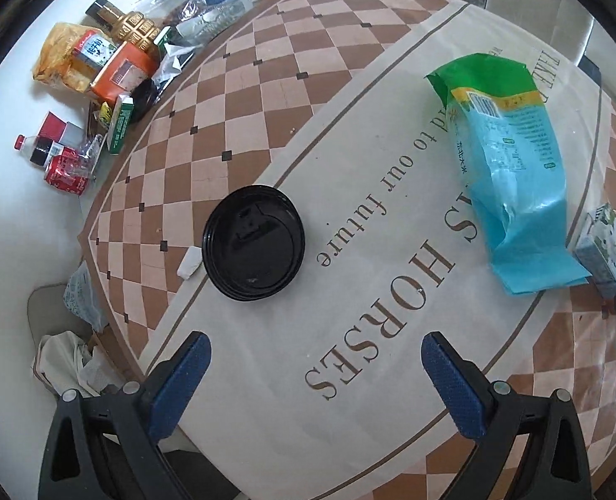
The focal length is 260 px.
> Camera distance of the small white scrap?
Around 0.235 meters.
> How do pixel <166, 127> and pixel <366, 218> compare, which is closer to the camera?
Pixel <366, 218>.
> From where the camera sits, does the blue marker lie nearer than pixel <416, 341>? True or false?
I don't see any blue marker in this image.
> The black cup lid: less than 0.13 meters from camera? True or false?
False.
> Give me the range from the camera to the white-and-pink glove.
I can't tell, because I don't see any white-and-pink glove.
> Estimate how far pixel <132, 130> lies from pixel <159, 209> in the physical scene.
Around 0.225 meters.
